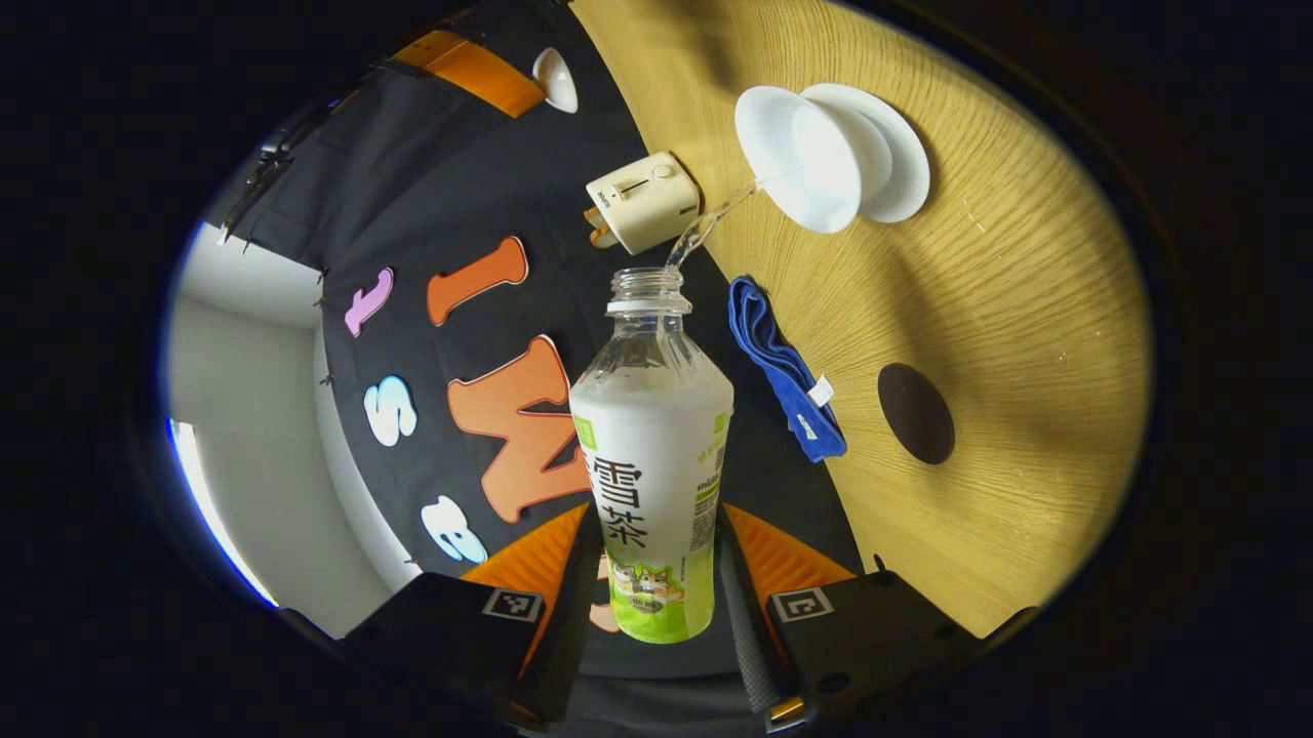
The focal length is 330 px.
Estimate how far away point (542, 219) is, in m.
0.645
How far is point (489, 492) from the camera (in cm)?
59.1
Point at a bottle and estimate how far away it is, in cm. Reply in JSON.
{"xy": [649, 393], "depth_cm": 9.0}
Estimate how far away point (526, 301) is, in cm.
63.9
